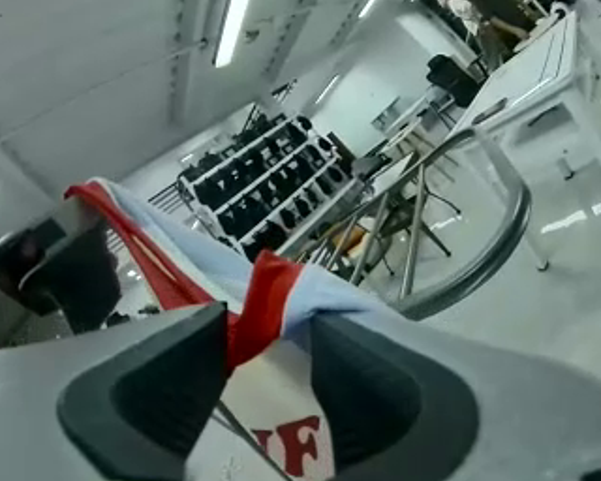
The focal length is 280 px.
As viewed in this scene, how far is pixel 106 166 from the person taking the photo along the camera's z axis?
303.1 centimetres

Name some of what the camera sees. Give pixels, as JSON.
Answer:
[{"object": "cloth", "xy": [282, 440]}]

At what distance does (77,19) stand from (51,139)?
132.3 centimetres

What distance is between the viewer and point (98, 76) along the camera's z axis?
1791 millimetres

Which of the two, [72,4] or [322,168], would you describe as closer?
[72,4]

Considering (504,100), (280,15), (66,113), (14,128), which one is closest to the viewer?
(504,100)

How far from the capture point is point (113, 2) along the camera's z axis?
1265 mm

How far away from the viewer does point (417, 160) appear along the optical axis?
210.3 cm

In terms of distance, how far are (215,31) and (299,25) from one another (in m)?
1.439

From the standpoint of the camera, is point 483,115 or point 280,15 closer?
point 483,115

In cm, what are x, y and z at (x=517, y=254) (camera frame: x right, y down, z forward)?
(120.6, 13.6, 143.6)

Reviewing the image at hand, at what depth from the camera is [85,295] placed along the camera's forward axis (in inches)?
8.25

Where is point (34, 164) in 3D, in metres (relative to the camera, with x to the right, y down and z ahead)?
(-2.674, -0.606, 2.064)

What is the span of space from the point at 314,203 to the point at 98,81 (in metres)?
2.838

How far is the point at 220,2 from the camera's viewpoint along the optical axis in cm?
203.4

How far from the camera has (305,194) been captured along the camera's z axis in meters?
3.644

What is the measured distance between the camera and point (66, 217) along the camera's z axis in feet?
0.588

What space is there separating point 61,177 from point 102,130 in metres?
0.819
